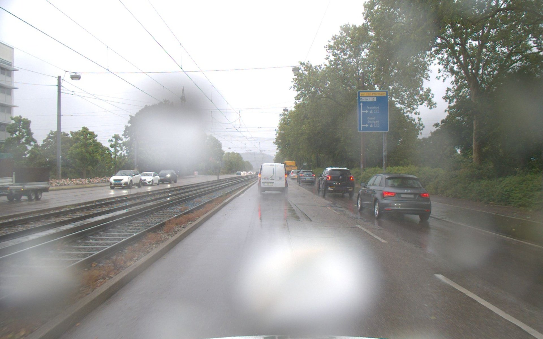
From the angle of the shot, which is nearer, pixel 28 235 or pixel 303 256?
pixel 303 256

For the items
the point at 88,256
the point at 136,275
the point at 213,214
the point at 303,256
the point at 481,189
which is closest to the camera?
the point at 136,275

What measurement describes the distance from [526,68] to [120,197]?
73.3 feet

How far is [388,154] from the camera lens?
5502 cm

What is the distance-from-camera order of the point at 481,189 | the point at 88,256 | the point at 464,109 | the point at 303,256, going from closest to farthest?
1. the point at 303,256
2. the point at 88,256
3. the point at 481,189
4. the point at 464,109

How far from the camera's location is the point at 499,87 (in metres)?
27.6

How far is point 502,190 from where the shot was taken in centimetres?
1867

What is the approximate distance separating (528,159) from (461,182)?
3627 millimetres

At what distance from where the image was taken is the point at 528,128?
23.5m

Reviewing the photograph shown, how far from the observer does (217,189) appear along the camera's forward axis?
3606 cm

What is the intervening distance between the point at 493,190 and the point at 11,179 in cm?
2292

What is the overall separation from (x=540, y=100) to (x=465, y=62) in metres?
6.69

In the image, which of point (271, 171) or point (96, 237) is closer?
point (96, 237)

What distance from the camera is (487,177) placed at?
2219 cm

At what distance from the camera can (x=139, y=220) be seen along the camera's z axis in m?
15.0

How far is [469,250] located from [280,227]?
16.7 m

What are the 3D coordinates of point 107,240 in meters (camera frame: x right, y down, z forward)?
(-4.03, 1.69, 10.94)

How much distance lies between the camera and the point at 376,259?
7849 mm

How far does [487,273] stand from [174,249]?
536cm

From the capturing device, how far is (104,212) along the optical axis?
16542 mm

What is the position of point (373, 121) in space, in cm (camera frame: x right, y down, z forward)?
(839, -374, 3916)

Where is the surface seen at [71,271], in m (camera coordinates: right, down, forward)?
(-3.26, 1.60, 7.30)

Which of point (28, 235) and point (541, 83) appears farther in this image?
point (541, 83)
